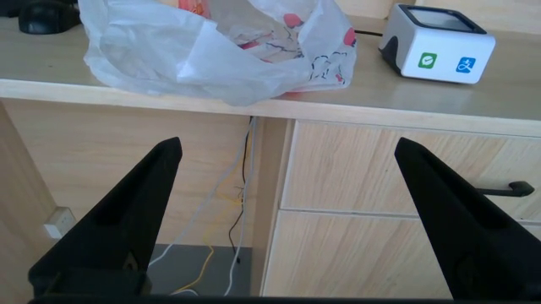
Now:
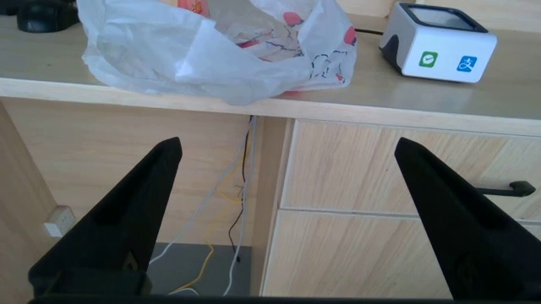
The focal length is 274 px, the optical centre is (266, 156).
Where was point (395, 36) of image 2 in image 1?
[394, 38]
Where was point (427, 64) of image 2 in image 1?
[426, 65]
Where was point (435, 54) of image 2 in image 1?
[434, 55]
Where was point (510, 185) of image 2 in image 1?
[510, 185]
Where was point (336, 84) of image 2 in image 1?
[336, 85]
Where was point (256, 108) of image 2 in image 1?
[257, 109]
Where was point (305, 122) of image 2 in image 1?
[305, 122]
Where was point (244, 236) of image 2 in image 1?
[244, 237]
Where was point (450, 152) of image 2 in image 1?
[450, 152]
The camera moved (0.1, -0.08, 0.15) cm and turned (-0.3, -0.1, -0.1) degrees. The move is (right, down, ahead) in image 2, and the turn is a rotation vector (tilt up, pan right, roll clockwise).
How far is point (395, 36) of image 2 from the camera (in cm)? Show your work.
Same point in image 1: (394, 38)
Lens distortion: small
Corrected for the turn = (394, 38) rotated by (0.3, 0.1, 0.1) degrees = (395, 36)
Shift in x = 395 - 395 = 0 px, too small to triangulate
Depth ≈ 36.6 cm
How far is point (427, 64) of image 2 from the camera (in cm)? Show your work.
Same point in image 1: (426, 65)
Lens distortion: small
Corrected for the turn = (426, 65) rotated by (0.3, 0.1, 0.1) degrees = (427, 64)
Shift in x = 427 - 427 = 0 px, too small to triangulate
Depth ≈ 32.6 cm
